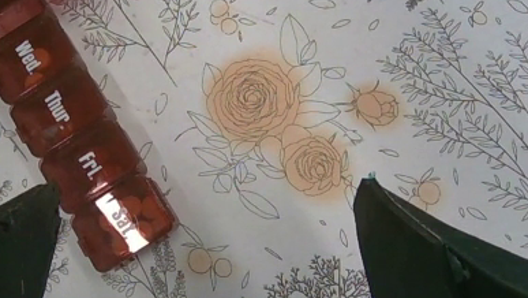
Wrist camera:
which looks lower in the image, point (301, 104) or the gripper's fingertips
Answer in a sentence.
The gripper's fingertips are lower in the image.
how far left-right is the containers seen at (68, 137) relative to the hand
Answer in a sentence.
To line the gripper up with the containers seen at (68, 137), it needs to move 60 millimetres to the left.
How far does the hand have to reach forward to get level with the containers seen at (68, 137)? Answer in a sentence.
The forward distance from the fingertips along the gripper's pointing direction to the containers seen at (68, 137) is 63 millimetres.
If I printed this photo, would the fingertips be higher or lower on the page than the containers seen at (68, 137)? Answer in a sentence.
In the photo, the fingertips appear lower than the containers seen at (68, 137).
